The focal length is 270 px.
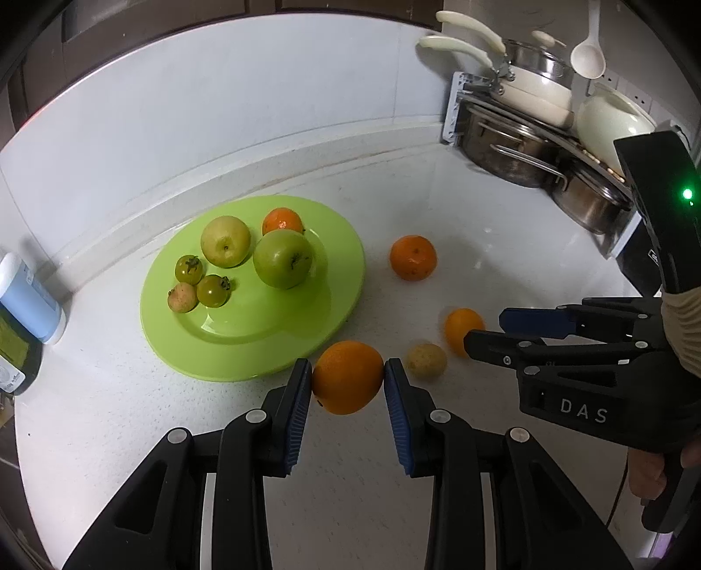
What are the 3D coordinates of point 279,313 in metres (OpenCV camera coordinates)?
(-0.055, 0.013, 0.216)

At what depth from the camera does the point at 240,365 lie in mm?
176

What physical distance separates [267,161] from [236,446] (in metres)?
0.35

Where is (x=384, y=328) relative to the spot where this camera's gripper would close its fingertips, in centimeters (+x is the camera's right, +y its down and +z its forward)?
(3.0, -1.1, 8.5)

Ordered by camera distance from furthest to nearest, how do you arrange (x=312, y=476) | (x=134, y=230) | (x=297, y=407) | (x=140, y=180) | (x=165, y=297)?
1. (x=134, y=230)
2. (x=140, y=180)
3. (x=165, y=297)
4. (x=312, y=476)
5. (x=297, y=407)

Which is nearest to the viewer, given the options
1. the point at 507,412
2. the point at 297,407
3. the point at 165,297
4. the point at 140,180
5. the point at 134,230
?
the point at 297,407

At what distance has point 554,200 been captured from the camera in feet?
1.22

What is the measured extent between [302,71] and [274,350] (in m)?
0.34

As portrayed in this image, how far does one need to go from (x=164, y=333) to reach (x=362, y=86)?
1.359 ft

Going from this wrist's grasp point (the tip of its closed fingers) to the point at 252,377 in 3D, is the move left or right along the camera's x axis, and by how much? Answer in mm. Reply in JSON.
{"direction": "left", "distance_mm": 64}

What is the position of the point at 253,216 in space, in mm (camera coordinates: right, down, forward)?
(-106, -92, 281)

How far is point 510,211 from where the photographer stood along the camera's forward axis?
1.090 feet

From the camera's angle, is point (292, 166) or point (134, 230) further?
point (292, 166)

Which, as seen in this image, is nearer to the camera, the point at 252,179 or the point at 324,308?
the point at 324,308

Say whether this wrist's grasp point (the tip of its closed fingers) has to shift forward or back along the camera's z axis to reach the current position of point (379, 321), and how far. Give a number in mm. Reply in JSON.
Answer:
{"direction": "forward", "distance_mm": 89}

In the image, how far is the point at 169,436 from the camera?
6.3 cm

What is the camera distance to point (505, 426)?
0.533ft

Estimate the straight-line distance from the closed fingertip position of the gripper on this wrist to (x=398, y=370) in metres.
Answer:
0.03

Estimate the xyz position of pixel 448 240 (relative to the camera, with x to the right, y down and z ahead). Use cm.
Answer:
(11.3, -6.5, 28.3)

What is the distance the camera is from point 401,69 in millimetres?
319

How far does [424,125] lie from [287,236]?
406 mm

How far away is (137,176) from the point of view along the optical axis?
0.23 m

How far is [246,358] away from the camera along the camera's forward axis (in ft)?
0.59

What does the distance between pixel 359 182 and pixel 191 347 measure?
295mm

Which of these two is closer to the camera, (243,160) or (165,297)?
(165,297)

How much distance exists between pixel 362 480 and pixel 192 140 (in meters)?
0.38

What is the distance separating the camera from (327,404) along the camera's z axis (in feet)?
0.37
